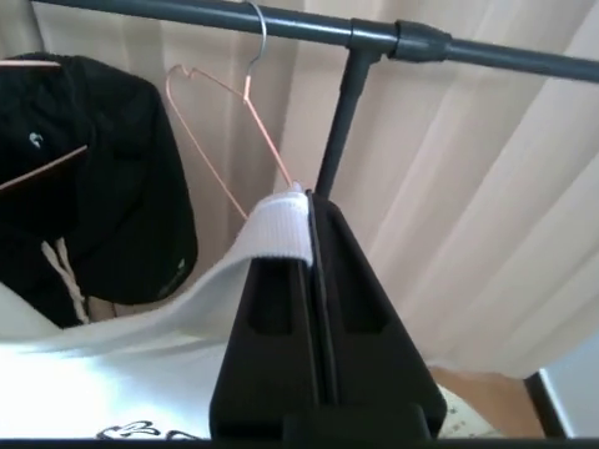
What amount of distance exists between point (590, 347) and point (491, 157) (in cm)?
89.7

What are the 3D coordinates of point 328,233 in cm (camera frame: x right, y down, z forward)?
(0.8, 0.2, 11.3)

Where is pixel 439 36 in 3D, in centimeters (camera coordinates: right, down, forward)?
(12.2, -16.5, 36.6)

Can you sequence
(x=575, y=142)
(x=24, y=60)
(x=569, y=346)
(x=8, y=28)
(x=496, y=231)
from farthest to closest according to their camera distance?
1. (x=569, y=346)
2. (x=496, y=231)
3. (x=575, y=142)
4. (x=8, y=28)
5. (x=24, y=60)

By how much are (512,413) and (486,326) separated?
1.460 feet

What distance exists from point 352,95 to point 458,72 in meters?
0.326

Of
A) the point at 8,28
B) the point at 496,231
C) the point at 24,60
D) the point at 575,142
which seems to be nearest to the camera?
the point at 24,60

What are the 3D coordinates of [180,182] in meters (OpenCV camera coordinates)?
(-0.207, -0.073, 0.696)

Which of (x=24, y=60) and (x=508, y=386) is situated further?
(x=508, y=386)

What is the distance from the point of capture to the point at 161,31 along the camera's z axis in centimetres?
60.5

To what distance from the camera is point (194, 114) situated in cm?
71.5

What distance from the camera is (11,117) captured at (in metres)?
0.457

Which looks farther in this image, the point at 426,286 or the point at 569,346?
the point at 569,346

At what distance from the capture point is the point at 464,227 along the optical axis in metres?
0.920

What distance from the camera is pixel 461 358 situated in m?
1.457

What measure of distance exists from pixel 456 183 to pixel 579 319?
2.445 ft

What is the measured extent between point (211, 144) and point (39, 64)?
352 mm

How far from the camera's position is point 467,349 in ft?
4.609

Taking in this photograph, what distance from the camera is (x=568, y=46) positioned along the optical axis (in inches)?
24.11

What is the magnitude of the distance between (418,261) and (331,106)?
50.0 centimetres

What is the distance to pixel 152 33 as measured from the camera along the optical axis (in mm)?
606

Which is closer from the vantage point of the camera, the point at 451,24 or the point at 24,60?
the point at 24,60

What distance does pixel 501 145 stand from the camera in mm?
751
